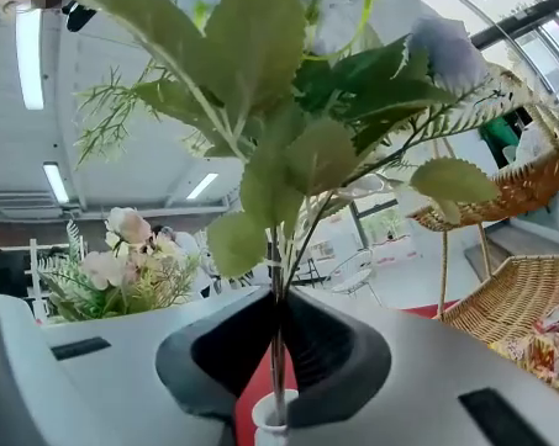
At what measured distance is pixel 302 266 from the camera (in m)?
3.518

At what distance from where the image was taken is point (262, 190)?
3.45 inches

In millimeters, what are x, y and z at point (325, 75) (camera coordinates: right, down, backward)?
(22, -71, -72)

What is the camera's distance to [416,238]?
90.74 inches

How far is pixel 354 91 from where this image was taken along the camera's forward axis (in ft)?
0.239

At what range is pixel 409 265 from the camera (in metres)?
2.269

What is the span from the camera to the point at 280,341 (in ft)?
0.346

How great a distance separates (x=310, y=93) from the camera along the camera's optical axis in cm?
7.4

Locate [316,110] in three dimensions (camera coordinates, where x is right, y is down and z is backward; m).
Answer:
(0.018, -0.053, -0.076)

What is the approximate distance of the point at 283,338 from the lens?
0.105 metres

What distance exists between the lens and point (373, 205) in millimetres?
3120
